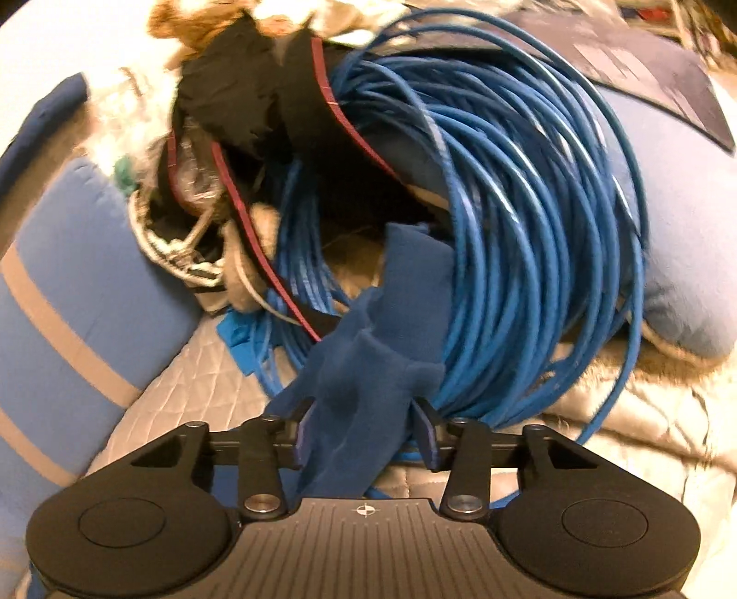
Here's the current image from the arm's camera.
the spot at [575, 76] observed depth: 10.0 cm
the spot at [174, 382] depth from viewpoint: 36.6 cm
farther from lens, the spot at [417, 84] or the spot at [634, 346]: the spot at [417, 84]
